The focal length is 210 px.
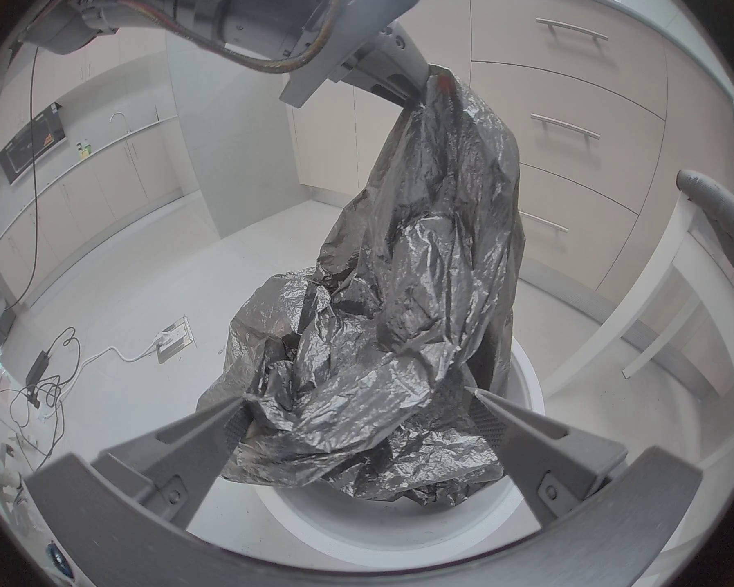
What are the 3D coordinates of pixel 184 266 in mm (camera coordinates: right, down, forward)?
(-735, -104, 678)

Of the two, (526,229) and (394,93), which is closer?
(394,93)

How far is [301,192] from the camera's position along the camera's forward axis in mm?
1023

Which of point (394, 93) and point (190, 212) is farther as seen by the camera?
point (190, 212)

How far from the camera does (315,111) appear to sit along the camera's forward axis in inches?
25.47

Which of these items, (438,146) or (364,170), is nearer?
(438,146)

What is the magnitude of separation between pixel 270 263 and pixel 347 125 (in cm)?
55.2

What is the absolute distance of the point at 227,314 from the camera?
0.512m

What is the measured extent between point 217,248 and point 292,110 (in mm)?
689

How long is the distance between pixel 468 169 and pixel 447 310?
0.218 feet

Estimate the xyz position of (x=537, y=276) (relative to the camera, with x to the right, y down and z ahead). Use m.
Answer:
(0.518, -0.047, 0.543)

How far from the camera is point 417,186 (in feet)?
0.312

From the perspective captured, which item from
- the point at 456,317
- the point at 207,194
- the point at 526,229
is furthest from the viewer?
the point at 207,194

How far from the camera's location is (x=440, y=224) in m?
0.095

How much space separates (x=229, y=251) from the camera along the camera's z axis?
74.2 centimetres

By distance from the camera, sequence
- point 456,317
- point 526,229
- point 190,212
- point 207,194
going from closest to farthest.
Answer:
point 456,317, point 526,229, point 207,194, point 190,212

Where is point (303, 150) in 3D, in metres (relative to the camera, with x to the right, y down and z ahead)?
(-0.280, -0.643, 0.815)

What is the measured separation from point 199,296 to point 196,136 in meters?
0.598

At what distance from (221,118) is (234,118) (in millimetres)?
54

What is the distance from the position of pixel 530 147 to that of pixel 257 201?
1.024 meters

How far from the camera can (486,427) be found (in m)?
0.071

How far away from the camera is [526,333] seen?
452 mm

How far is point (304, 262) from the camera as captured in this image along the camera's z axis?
2.208ft
